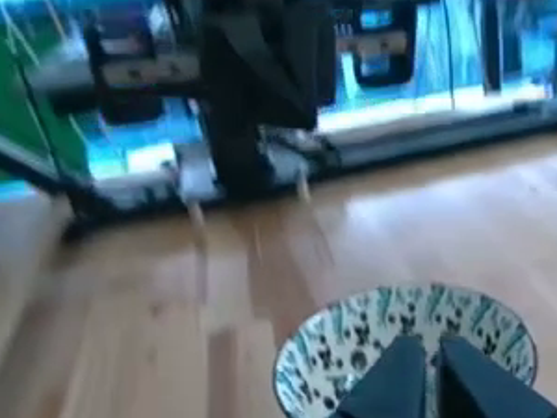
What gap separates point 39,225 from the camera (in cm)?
53.9

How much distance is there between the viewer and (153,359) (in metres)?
0.408

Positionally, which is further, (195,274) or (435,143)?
(435,143)

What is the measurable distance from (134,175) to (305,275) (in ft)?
0.994

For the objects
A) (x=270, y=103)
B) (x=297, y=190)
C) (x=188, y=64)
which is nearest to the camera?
(x=270, y=103)

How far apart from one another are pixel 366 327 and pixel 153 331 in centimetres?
18.3

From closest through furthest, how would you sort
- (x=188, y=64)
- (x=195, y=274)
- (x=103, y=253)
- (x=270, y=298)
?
(x=188, y=64) < (x=270, y=298) < (x=195, y=274) < (x=103, y=253)

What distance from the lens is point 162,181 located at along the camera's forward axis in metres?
0.666

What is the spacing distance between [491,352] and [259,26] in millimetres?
204

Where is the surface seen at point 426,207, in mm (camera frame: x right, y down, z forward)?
(133, -2, 532)

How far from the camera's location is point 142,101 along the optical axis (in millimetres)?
351

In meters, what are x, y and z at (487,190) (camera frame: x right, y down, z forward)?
(0.193, -0.018, 0.539)

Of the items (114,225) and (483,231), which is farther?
(114,225)

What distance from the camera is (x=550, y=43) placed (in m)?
3.075

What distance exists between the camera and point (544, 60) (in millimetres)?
3120

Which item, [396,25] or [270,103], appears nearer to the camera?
[270,103]

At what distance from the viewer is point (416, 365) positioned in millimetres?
86

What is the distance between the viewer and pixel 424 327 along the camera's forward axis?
0.314 meters

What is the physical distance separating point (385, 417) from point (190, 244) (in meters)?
0.496

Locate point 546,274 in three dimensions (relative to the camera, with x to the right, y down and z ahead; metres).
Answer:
(0.188, 0.045, 0.400)

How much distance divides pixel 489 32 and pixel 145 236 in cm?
226.2

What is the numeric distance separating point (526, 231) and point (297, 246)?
18.8 centimetres

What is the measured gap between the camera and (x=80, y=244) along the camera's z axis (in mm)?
603
